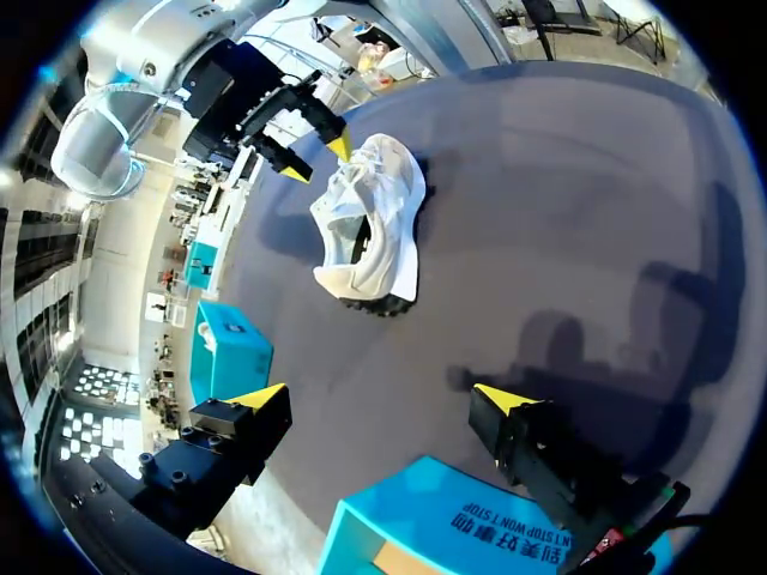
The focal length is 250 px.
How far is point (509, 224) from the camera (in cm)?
25.5
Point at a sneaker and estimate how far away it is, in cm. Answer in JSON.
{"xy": [373, 229], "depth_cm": 27.9}
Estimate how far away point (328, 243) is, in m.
0.322
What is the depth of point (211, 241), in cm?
139.8
